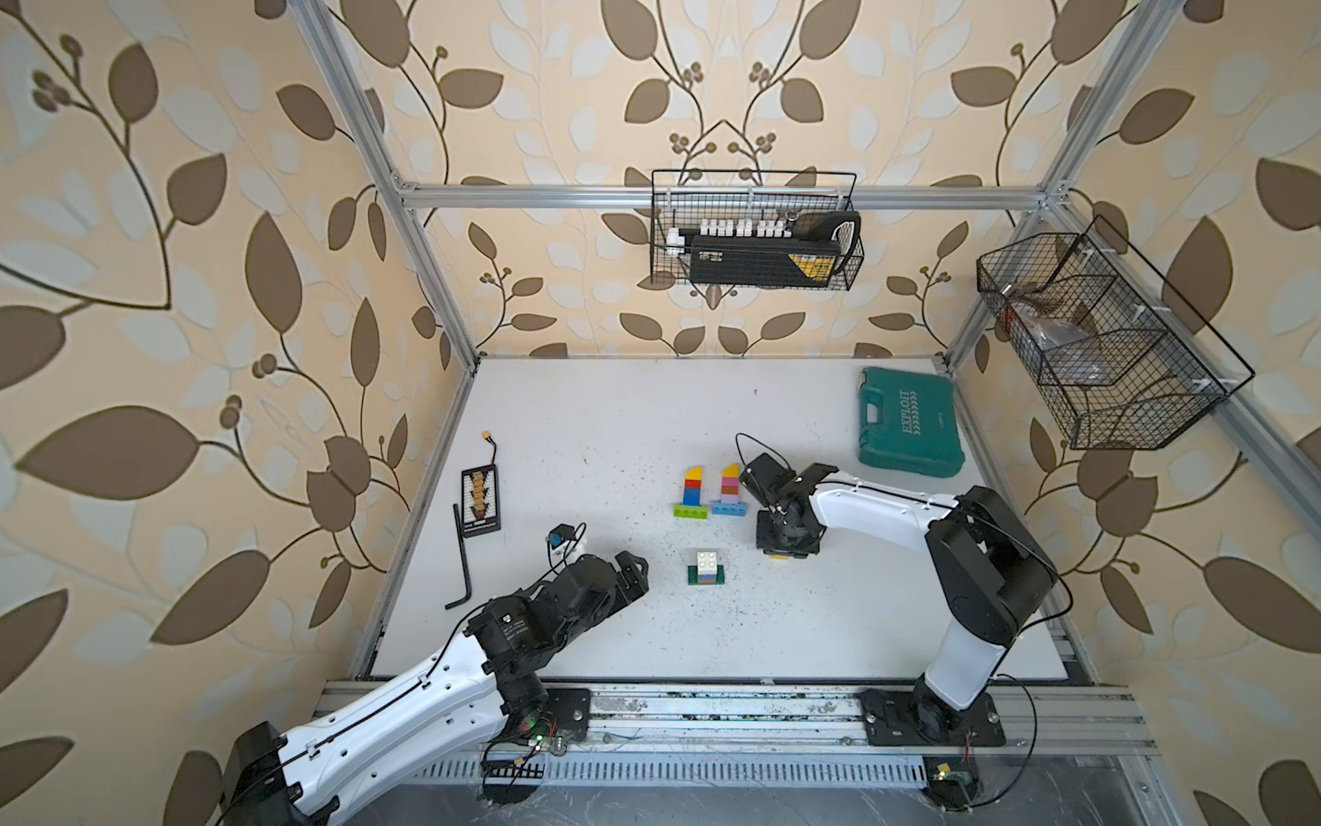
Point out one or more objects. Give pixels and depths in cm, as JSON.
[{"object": "lime green lego brick", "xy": [680, 511], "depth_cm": 95.9}, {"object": "dark green lego brick", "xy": [720, 578], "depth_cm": 88.3}, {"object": "black hex key", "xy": [459, 533], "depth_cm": 94.2}, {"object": "black bit holder card", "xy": [479, 488], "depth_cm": 99.2}, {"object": "black box in basket", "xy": [807, 255], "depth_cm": 84.4}, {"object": "plastic bag in basket", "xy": [1071, 341], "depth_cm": 69.7}]
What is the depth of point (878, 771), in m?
0.715
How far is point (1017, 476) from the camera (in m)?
1.064
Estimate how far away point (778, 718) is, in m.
0.763
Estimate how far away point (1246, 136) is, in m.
0.622
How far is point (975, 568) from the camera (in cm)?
47.8
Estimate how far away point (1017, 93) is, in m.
0.812
